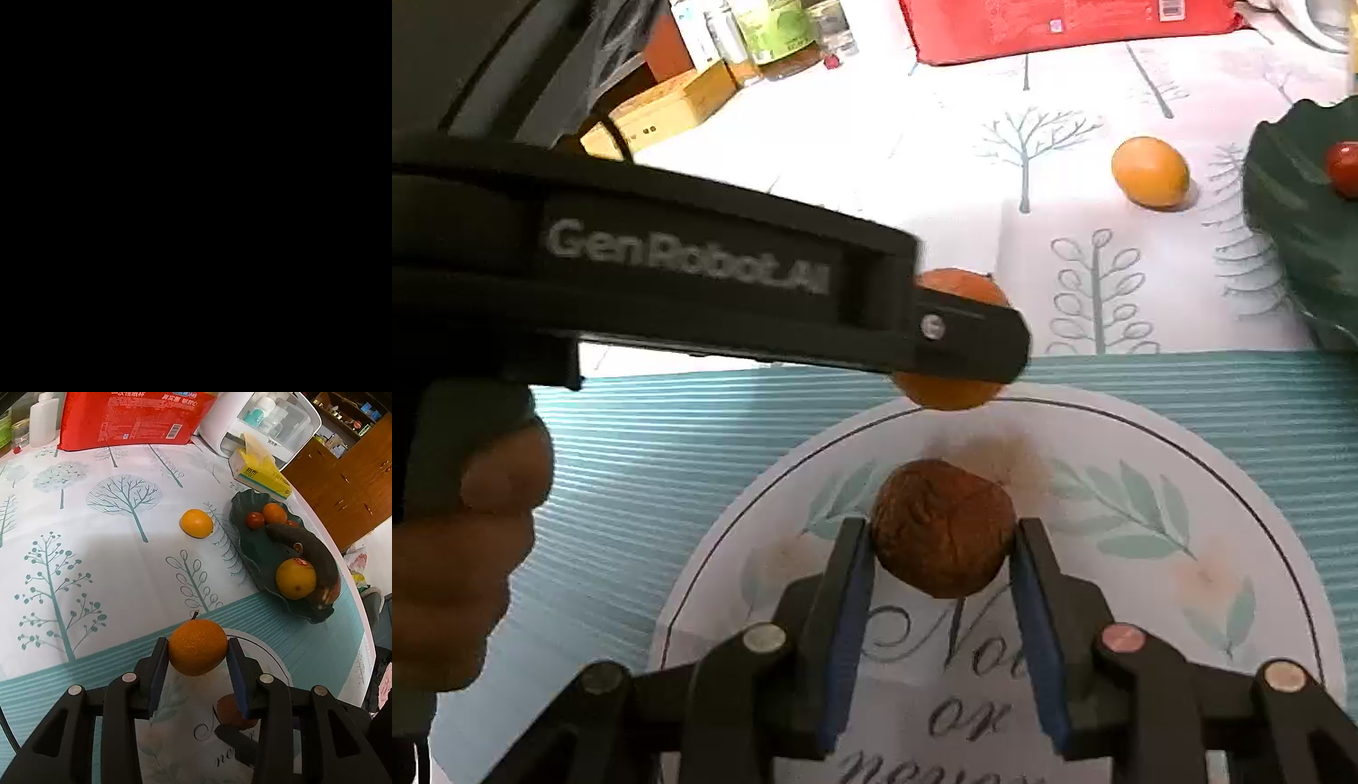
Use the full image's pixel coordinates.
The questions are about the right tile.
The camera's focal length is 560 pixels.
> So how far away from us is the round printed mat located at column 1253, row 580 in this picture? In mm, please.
112 millimeters
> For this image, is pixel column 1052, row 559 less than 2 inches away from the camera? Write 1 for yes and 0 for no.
0
